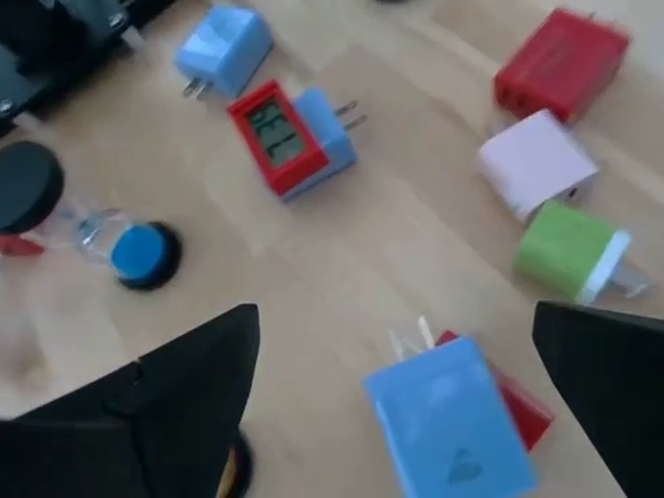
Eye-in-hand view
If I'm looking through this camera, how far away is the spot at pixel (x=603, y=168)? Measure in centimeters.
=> 22.5 cm
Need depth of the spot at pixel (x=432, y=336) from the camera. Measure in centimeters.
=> 22.2 cm
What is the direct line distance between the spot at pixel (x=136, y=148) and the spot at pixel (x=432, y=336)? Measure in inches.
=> 9.8 in
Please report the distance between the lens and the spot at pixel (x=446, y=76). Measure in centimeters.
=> 27.5 cm
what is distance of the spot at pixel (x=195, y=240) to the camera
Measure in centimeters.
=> 28.7 cm
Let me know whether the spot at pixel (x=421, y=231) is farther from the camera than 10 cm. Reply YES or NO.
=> YES
